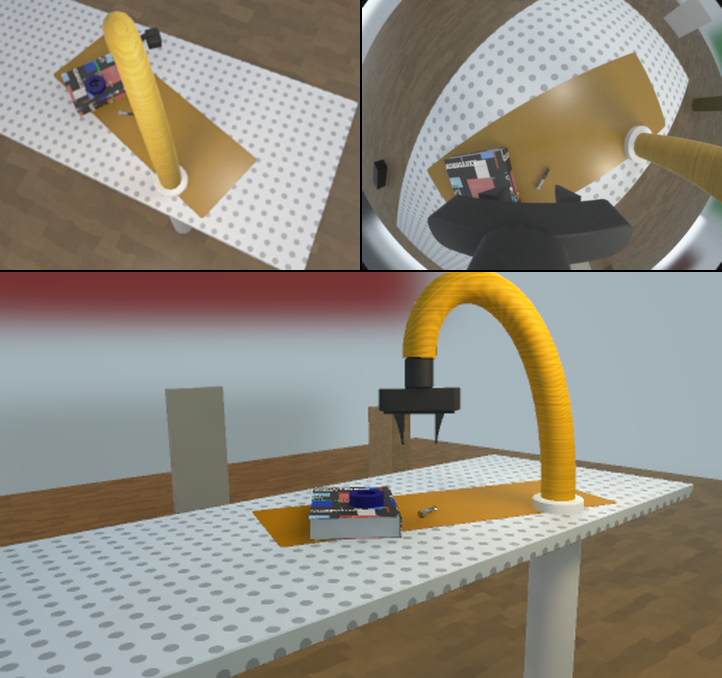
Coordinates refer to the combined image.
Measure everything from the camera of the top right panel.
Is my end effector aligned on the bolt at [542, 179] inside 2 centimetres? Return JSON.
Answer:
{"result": false}
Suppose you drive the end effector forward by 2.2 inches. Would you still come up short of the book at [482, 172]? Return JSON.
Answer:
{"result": true}
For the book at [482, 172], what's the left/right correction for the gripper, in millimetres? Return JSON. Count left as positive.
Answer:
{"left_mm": 105}
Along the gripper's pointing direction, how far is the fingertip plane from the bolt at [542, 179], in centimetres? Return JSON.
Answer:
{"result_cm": 11.3}
